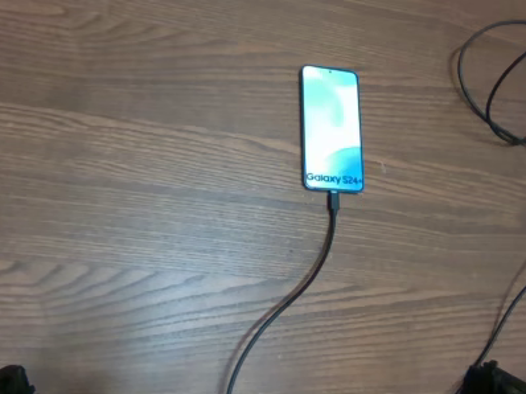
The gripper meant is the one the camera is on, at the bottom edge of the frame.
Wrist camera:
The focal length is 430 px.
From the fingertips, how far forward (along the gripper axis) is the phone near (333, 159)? About 42.6 cm.
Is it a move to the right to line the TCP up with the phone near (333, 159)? Yes.
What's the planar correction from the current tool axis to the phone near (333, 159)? Right 11.1 cm, down 6.7 cm.
